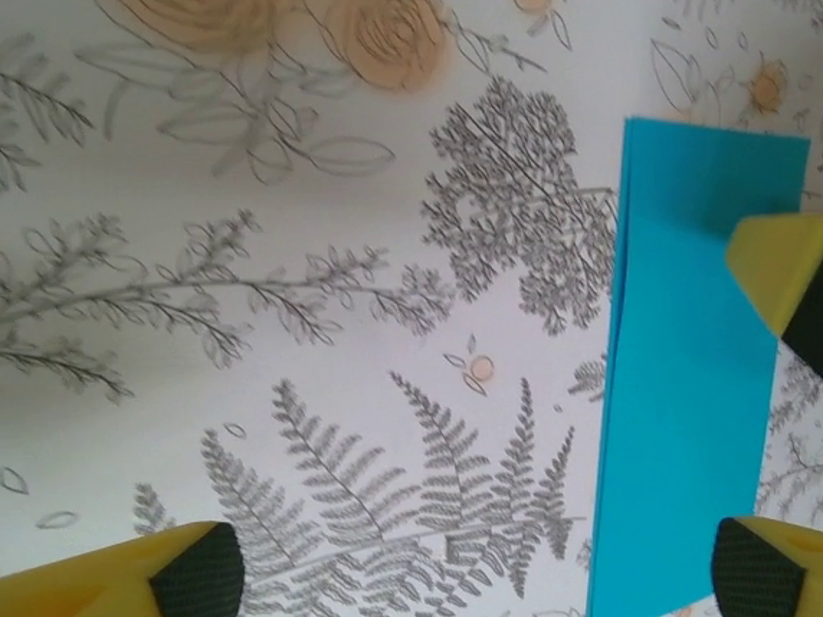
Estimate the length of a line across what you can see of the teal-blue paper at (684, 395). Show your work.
Actual span ≈ 19.3 cm
Edge pixels: (657, 615), (718, 130)
Span in the image = √((718 − 657)² + (615 − 130)²) = 489 px
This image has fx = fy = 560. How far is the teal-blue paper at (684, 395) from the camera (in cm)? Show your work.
Depth = focal length × actual span ÷ span in the image = 560 × 19.3 ÷ 489 = 22.1 cm
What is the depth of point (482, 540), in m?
0.178
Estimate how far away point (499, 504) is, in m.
0.178
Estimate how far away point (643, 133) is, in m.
0.174
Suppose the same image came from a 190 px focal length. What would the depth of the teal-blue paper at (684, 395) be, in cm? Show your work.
Depth = focal length × actual span ÷ span in the image = 190 × 19.3 ÷ 489 = 7.5 cm
